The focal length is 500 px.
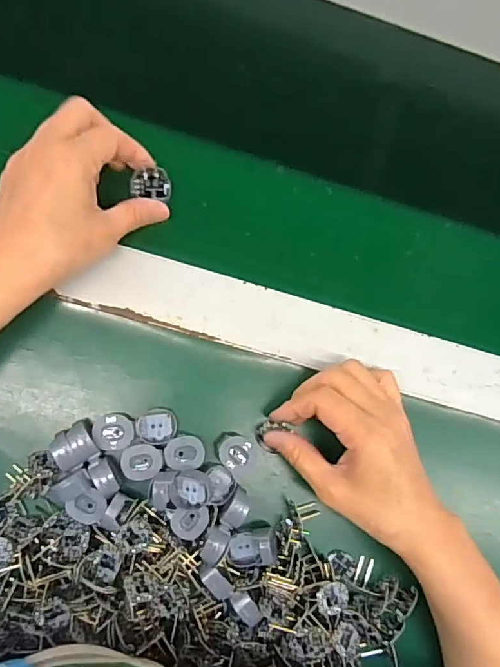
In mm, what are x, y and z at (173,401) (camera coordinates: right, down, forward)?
(-58, 52, 361)

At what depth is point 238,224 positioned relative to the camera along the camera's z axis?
1.298 feet

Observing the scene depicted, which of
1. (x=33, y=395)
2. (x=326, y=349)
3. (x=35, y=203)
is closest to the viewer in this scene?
(x=35, y=203)

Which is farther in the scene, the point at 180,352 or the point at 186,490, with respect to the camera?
the point at 180,352

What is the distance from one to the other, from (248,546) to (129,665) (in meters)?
0.112

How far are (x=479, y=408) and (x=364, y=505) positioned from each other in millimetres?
147

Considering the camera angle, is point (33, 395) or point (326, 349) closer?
point (33, 395)

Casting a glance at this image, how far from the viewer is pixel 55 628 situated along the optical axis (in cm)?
30.6

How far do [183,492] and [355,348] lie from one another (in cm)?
16.8

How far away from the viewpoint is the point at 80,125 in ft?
1.124

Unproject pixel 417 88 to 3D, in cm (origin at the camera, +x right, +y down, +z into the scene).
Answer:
(19.4, -28.3, 64.4)

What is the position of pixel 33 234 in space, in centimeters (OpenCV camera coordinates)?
(-13.2, -5.8, 30.3)

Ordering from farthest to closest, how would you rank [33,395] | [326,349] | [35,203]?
[326,349] → [33,395] → [35,203]

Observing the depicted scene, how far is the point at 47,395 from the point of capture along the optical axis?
343mm

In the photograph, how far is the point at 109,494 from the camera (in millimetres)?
320

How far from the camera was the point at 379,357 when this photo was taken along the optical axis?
1.270ft

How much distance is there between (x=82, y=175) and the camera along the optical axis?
31.3cm

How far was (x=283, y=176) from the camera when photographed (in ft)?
1.325

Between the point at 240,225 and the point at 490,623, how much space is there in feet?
1.075

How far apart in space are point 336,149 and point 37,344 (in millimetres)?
498

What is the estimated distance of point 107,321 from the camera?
35.5 cm

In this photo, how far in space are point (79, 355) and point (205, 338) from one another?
92 mm

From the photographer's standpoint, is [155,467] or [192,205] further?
[192,205]
